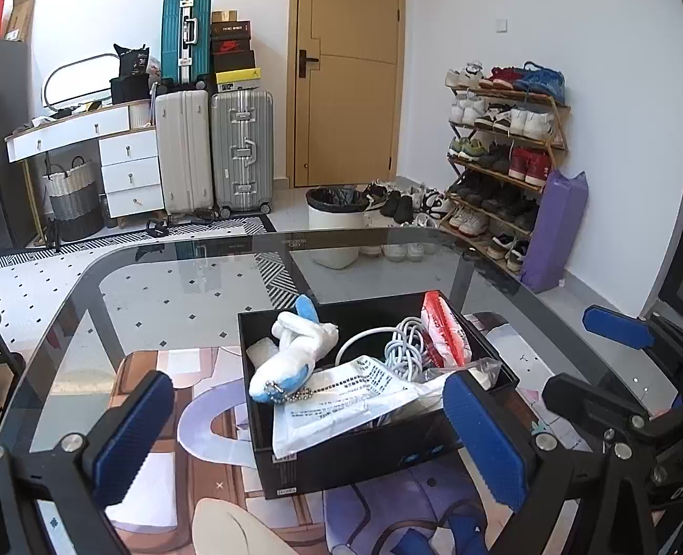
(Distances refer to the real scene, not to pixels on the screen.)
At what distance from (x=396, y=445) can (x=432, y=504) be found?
65mm

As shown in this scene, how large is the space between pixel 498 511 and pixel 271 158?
183.3cm

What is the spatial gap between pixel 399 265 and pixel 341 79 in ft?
6.819

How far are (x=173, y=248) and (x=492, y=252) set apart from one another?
5.005 feet

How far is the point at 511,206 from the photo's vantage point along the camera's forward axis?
145.3 centimetres

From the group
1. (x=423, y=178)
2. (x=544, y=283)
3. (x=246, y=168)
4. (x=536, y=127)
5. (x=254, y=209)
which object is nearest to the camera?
(x=536, y=127)

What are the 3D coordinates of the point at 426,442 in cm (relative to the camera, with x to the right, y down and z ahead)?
(5.8, 10.7, 18.8)

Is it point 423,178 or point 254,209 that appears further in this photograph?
point 423,178

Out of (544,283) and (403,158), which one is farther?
(403,158)

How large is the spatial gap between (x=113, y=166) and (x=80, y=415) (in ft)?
5.649

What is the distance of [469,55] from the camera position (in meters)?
1.584

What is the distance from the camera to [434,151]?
2164mm

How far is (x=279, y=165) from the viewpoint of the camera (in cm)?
224.2

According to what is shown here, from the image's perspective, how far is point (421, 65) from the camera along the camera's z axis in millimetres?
2004

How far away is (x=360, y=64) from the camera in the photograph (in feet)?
6.717

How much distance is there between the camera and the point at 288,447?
140 millimetres

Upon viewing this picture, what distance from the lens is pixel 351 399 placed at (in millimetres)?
169

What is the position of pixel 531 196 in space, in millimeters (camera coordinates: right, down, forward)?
(995, -415, 1434)

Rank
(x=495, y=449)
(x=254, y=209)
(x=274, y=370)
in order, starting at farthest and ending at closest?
(x=254, y=209) > (x=274, y=370) > (x=495, y=449)

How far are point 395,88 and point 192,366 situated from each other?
2.606 m

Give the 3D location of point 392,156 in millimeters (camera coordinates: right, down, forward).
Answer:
(438, -1007, 2553)

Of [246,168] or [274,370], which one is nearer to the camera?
[274,370]

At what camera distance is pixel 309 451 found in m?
0.149
